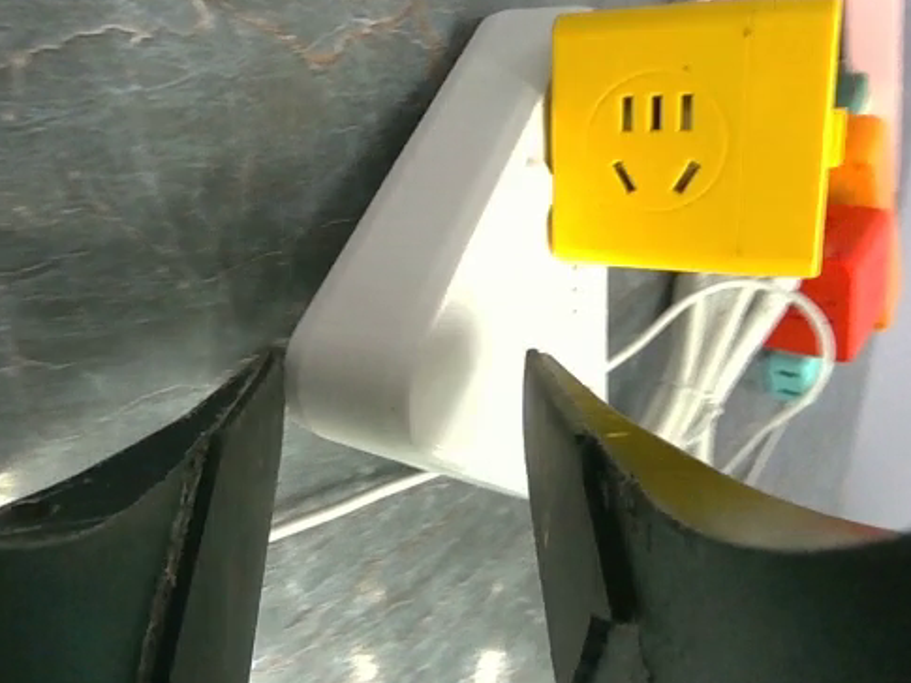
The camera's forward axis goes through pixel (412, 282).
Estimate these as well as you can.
Operator: Taking the point where the gripper's fingers meet when closed as the origin, give the x, y, z location of the red cube socket in centimeters along the camera axes, x right, y down, z forward.
Robot: (20.7, -1.6, 19.4)
Operator: Give the vector from the gripper fingertips to the yellow cube adapter in centimeters, in the camera frame with x right, y down, z forward.
Robot: (6.0, -5.0, 0.1)
Operator: How is the white power strip positioned relative to the gripper's fingertips? Answer with x, y, z in centimeters, where the camera axes are x right, y down, z forward.
Robot: (0.8, -1.8, -0.7)
